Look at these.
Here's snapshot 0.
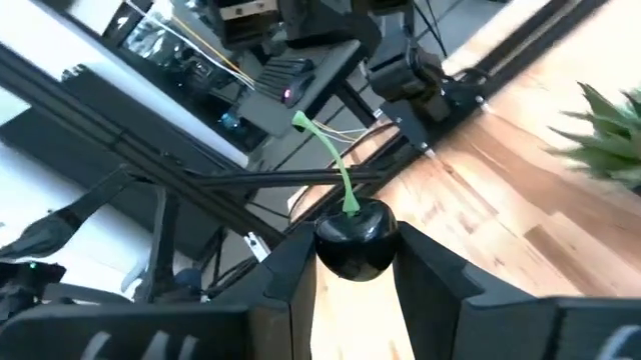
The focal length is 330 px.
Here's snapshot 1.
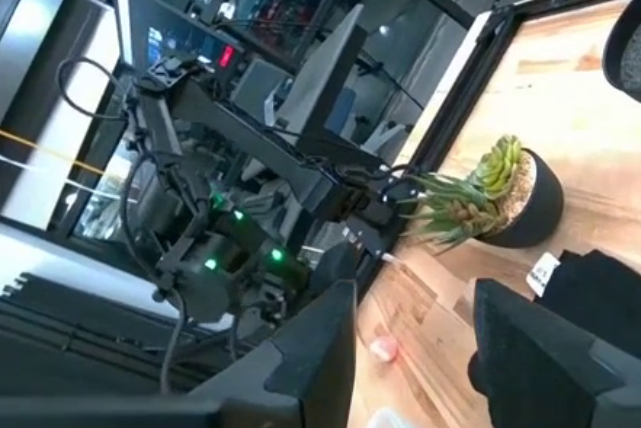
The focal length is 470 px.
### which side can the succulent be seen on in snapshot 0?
Right.

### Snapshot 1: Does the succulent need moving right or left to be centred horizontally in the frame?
Left.

